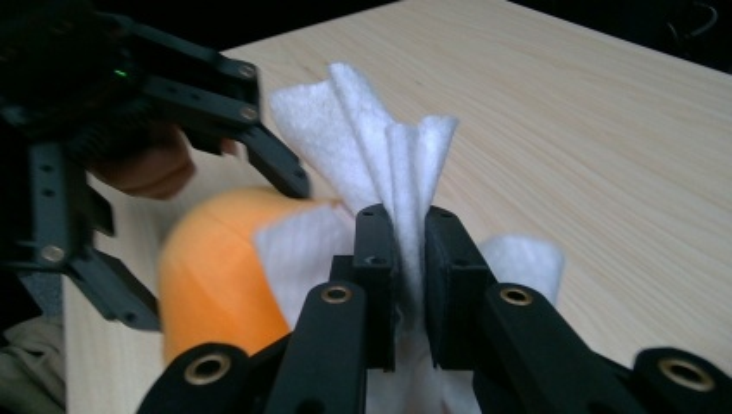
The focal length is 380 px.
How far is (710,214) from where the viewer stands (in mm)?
251

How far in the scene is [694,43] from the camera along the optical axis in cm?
135.4

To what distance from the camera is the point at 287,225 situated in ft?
0.363

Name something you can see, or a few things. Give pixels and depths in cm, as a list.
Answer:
- ball (211,266): 10.5 cm

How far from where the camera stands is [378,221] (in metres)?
0.092

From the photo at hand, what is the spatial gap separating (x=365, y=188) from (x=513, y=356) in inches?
2.79

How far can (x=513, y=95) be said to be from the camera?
0.371 meters

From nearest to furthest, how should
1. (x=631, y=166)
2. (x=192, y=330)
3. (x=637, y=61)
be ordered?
(x=192, y=330), (x=631, y=166), (x=637, y=61)

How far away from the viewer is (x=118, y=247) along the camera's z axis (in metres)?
0.265

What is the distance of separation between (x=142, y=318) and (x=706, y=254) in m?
0.305

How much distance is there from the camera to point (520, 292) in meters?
0.067

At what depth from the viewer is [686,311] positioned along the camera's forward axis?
0.672ft

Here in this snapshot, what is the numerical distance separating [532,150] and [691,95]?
0.186 metres

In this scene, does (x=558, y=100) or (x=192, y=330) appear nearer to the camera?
(x=192, y=330)

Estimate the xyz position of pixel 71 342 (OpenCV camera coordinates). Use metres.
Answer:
(-0.170, 0.078, 0.215)

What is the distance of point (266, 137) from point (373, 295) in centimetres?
11.0

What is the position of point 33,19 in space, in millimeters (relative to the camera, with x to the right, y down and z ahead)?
(-113, -64, 127)

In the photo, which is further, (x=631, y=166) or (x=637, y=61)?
(x=637, y=61)
